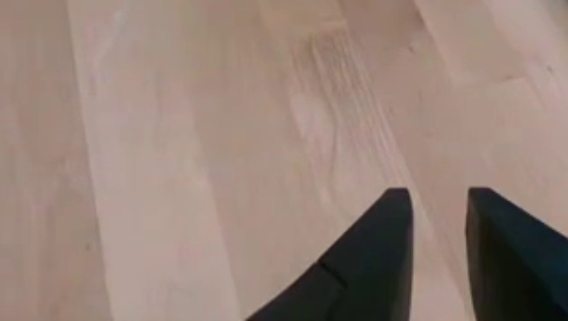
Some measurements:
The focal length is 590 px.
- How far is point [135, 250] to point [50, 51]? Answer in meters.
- Roughly 0.107 m.
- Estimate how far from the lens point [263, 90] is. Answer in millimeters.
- About 295 mm from the camera.
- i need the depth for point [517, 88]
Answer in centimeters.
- Close to 31.6 cm.
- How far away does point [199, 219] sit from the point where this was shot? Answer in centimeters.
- It's 26.1 cm away.
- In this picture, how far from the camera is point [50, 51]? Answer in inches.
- Close to 11.4 in.
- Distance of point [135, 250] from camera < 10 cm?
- No.
